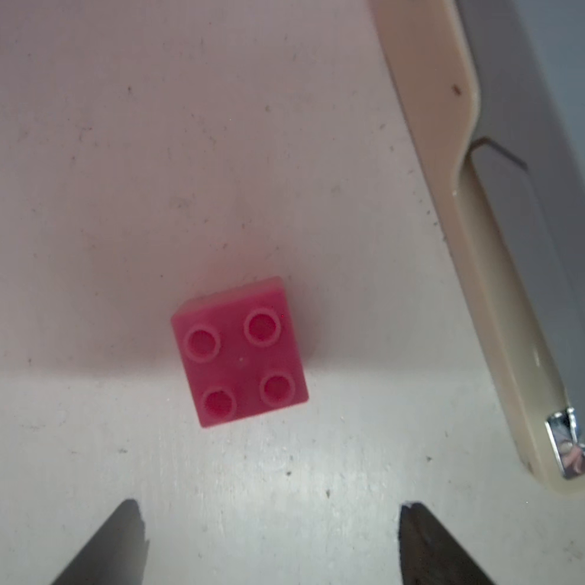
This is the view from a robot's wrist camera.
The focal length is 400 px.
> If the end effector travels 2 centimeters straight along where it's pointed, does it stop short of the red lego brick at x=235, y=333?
Yes.
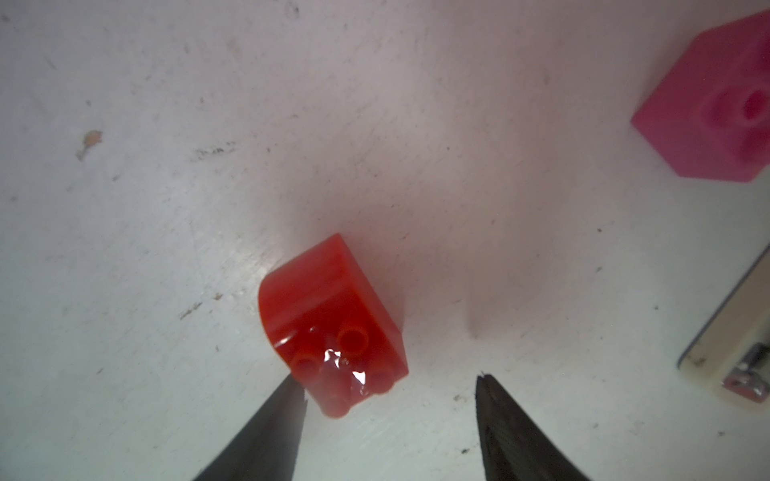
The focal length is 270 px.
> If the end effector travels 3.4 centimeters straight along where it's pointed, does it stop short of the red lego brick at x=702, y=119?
No.
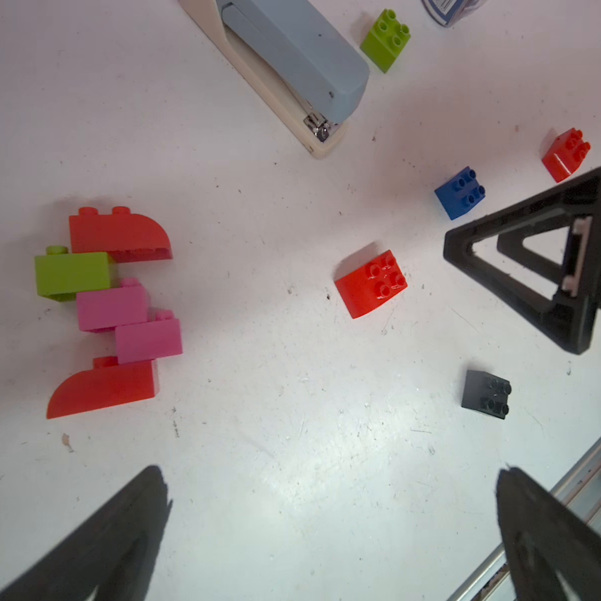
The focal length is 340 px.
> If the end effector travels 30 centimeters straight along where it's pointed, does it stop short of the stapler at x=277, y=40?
No.
